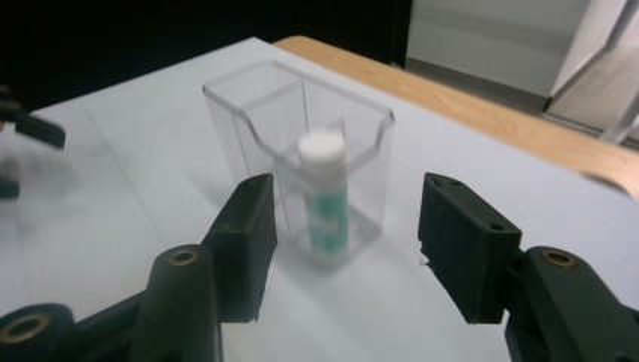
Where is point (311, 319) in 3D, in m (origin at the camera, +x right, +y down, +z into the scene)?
(-0.004, 0.085, 0.202)

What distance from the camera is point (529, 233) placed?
237 millimetres

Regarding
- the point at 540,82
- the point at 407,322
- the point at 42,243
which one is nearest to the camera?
the point at 407,322

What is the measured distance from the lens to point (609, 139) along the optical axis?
4.092 ft

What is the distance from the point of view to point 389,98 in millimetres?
401

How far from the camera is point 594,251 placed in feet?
0.731

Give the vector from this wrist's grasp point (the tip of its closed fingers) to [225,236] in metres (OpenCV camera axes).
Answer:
(-0.029, 0.004, -0.040)

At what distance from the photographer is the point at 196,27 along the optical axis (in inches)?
33.93

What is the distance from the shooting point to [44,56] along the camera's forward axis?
662 millimetres

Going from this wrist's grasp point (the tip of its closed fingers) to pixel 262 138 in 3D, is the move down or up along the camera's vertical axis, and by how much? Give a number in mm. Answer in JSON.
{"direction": "up", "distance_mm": 41}

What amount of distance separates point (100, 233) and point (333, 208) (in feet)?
0.679

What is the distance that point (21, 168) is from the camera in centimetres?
34.5

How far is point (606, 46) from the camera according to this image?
1.814m

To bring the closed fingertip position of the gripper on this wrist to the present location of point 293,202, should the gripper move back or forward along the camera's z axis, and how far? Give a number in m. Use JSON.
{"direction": "forward", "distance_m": 0.097}

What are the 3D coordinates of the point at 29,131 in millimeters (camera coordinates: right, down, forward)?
(-263, -45, 296)

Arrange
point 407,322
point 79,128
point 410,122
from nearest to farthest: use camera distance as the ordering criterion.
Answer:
point 407,322
point 410,122
point 79,128

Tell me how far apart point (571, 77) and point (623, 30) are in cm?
60.7

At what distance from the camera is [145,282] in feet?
0.755

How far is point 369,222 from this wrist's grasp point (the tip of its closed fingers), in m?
0.133

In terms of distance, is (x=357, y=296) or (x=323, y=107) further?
(x=323, y=107)

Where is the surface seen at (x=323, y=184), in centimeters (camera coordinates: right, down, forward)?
(0.3, 0.2, 17.8)

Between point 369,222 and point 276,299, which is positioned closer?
point 276,299

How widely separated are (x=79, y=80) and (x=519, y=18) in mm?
1589

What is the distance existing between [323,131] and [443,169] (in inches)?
4.89

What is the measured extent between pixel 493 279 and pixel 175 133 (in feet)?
1.229

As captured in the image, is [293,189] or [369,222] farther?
[369,222]

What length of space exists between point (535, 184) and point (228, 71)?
42.4cm
